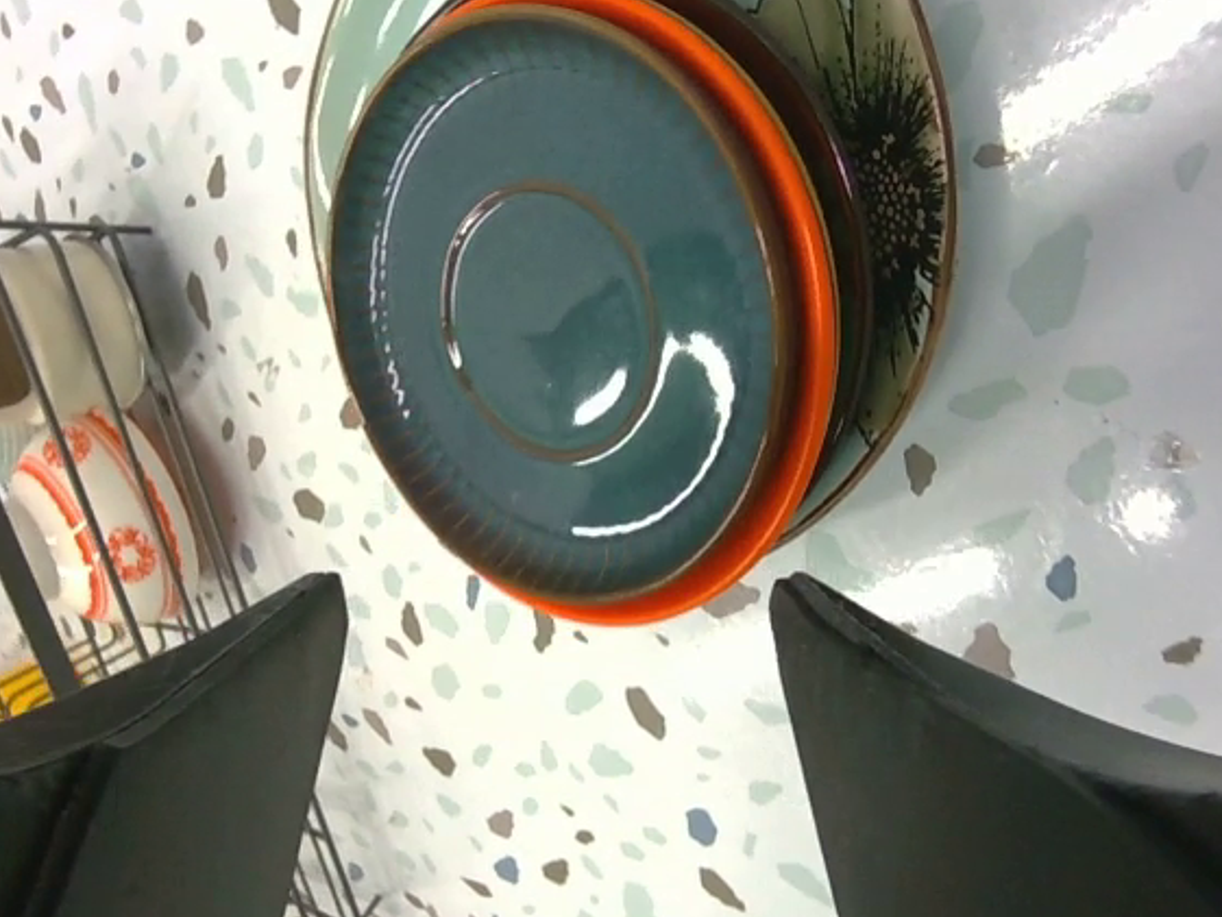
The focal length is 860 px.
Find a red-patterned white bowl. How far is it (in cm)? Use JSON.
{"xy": [44, 493], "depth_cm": 37.3}
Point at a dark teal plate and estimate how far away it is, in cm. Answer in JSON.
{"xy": [560, 264], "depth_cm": 20.3}
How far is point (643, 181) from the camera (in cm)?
17.9
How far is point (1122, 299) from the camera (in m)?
0.174
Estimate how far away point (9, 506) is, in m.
0.379
